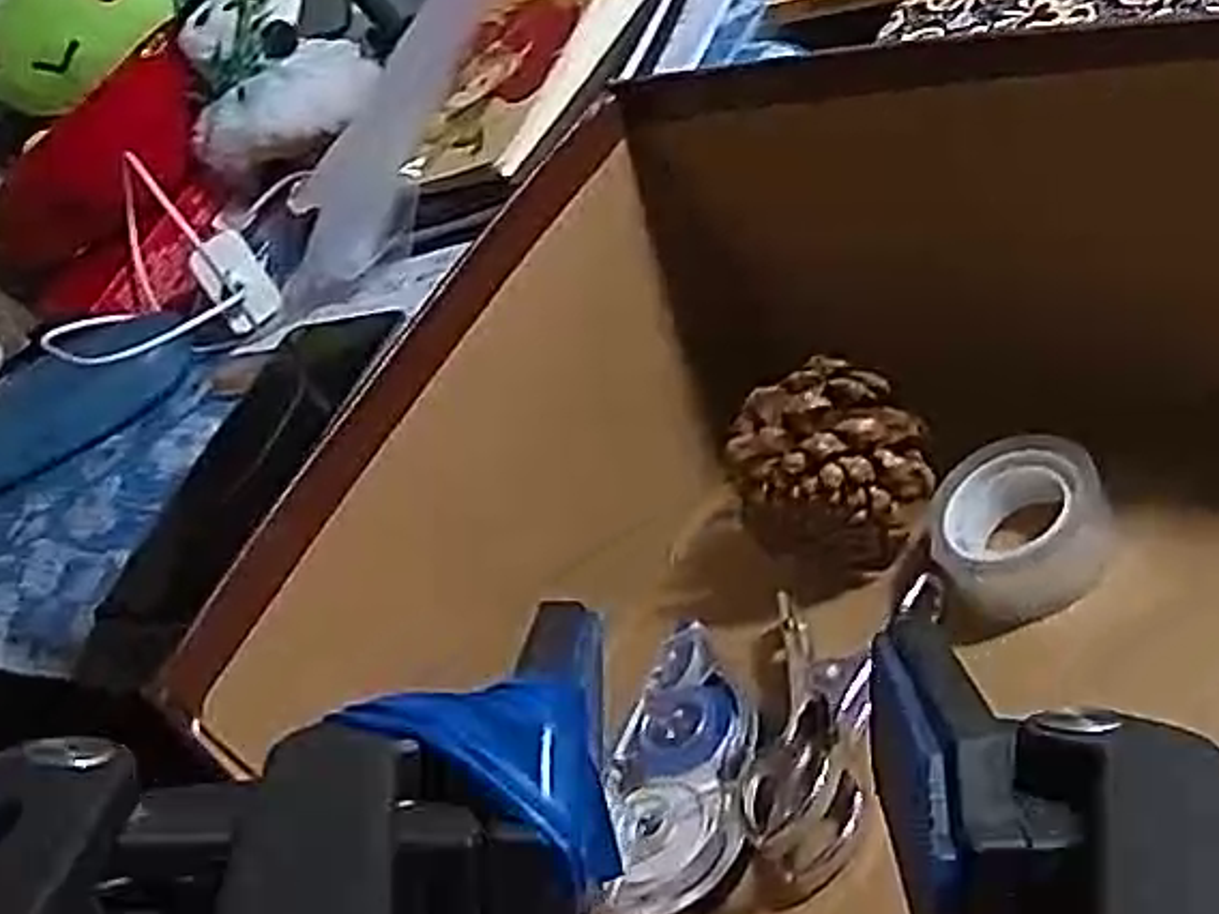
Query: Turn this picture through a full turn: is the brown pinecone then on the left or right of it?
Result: Right
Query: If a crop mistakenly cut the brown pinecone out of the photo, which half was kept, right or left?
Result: Left
